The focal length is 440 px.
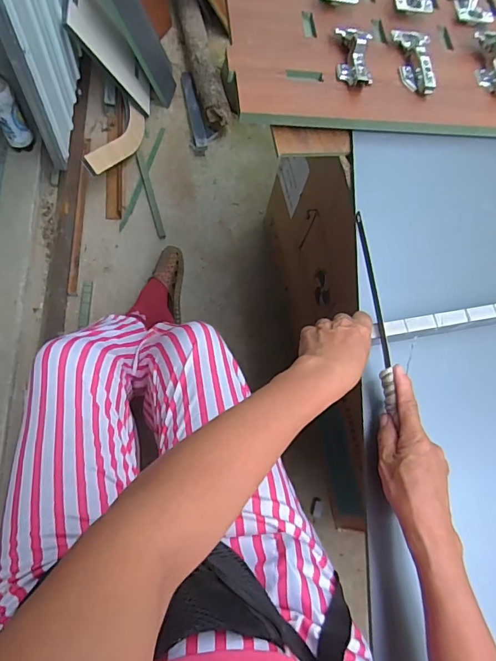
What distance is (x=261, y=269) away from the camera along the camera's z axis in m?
1.175

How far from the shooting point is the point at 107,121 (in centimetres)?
132.2

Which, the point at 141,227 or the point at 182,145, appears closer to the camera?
the point at 141,227

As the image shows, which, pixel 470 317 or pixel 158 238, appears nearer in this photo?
pixel 470 317

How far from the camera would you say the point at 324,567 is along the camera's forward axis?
44.4 cm

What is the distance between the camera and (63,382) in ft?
1.752

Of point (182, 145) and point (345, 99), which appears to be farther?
point (182, 145)

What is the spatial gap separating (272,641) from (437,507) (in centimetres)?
17.7

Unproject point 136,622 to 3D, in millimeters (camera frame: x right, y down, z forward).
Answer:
(-52, 137, 204)

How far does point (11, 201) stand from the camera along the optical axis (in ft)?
3.679

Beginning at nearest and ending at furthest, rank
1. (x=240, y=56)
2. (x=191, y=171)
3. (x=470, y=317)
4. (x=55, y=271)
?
(x=470, y=317), (x=240, y=56), (x=55, y=271), (x=191, y=171)

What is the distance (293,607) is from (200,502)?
0.187 metres

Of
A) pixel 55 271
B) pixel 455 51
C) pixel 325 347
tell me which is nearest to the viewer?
pixel 325 347

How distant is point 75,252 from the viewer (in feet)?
3.695

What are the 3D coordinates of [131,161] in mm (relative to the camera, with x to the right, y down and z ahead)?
(-338, -491, 1269)

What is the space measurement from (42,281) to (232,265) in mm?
488

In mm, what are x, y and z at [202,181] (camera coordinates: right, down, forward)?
(-136, -442, 1295)

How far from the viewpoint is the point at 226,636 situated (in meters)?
0.325

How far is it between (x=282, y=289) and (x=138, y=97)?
741mm

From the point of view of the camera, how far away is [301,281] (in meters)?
1.023

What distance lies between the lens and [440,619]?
35.2cm

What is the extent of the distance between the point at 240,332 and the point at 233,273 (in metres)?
0.165

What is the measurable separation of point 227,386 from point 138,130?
41.54 inches
